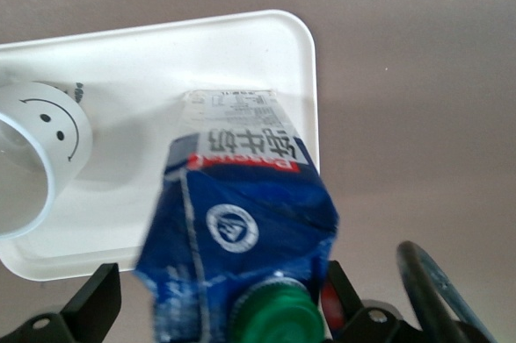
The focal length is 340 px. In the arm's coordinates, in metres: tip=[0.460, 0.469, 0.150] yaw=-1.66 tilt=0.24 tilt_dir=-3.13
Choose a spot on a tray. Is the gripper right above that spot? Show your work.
Tray: pixel (136, 72)
Where the gripper would land: (224, 151)
Gap right in the picture ≈ -0.069 m
Gap up in the picture ≈ 0.072 m
Picture right, in the arm's axes = (cos(yaw), sin(yaw)) = (cos(-1.66), sin(-1.66)) = (-0.089, -0.996)
Picture up, in the arm's axes = (-sin(yaw), cos(yaw)) = (0.996, -0.089)
Move = gap right · picture right + gap up · picture up = -0.069 · (-0.089, -0.996) + 0.072 · (0.996, -0.089) = (0.078, 0.062) m
Target = tip + move = (0.460, 0.469) + (0.078, 0.062) = (0.538, 0.531) m
Distance to move = √(0.078² + 0.062²) = 0.100 m
Lined up (within 0.02 m)? 0.100 ≥ 0.02, so no
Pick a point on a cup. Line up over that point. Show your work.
Cup: pixel (25, 132)
Where the gripper would land: (224, 151)
Gap right in the picture ≈ -0.116 m
Gap up in the picture ≈ 0.050 m
Picture right, in the arm's axes = (cos(yaw), sin(yaw)) = (cos(-1.66), sin(-1.66)) = (-0.089, -0.996)
Picture up, in the arm's axes = (-sin(yaw), cos(yaw)) = (0.996, -0.089)
Move = gap right · picture right + gap up · picture up = -0.116 · (-0.089, -0.996) + 0.050 · (0.996, -0.089) = (0.060, 0.111) m
Target = tip + move = (0.460, 0.469) + (0.060, 0.111) = (0.520, 0.580) m
Distance to move = √(0.060² + 0.111²) = 0.126 m
Lined up before moving (within 0.02 m)? 0.126 ≥ 0.02, so no
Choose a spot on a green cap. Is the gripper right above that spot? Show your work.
Green cap: pixel (277, 317)
Where the gripper would land: (224, 151)
Gap right in the picture ≈ 0.020 m
Gap up in the picture ≈ 0.026 m (measured parallel to the ground, though from here the point appears below the landing spot)
Picture right, in the arm's axes = (cos(yaw), sin(yaw)) = (cos(-1.66), sin(-1.66)) = (-0.089, -0.996)
Picture up, in the arm's axes = (-sin(yaw), cos(yaw)) = (0.996, -0.089)
Move = gap right · picture right + gap up · picture up = 0.020 · (-0.089, -0.996) + 0.026 · (0.996, -0.089) = (0.024, -0.022) m
Target = tip + move = (0.460, 0.469) + (0.024, -0.022) = (0.484, 0.447) m
Distance to move = √(0.024² + (-0.022)²) = 0.033 m
Lined up (within 0.02 m)? 0.033 ≥ 0.02, so no
